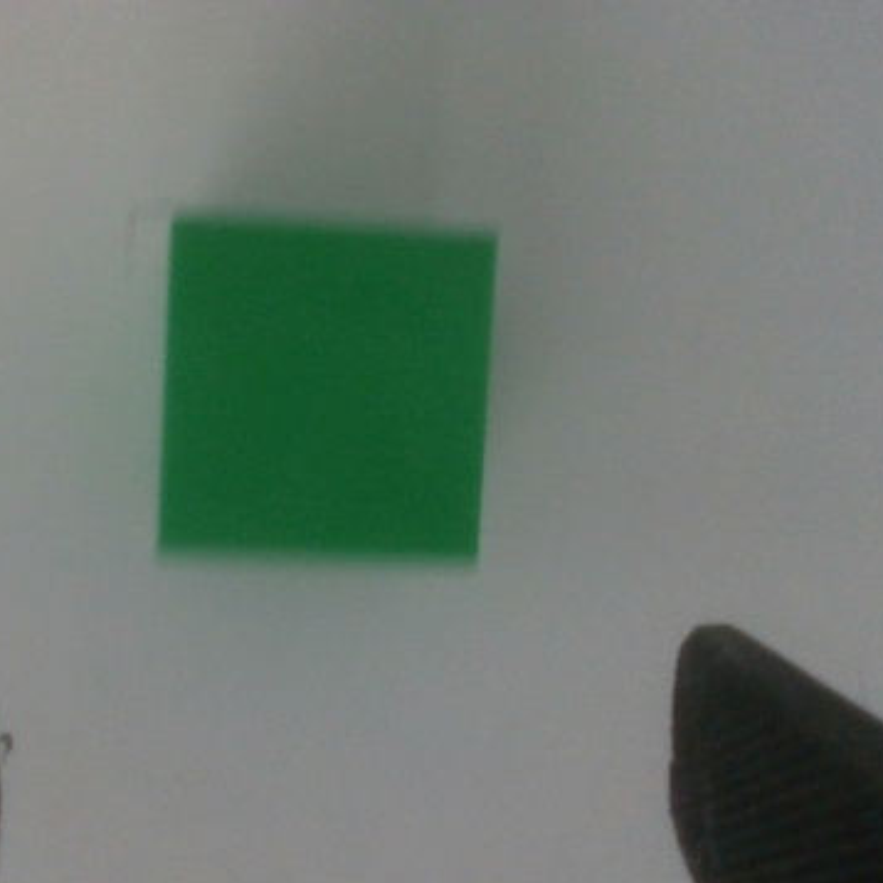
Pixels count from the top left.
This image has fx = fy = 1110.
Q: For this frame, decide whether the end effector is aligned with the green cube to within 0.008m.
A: no
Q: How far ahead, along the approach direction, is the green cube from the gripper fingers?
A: about 0.052m
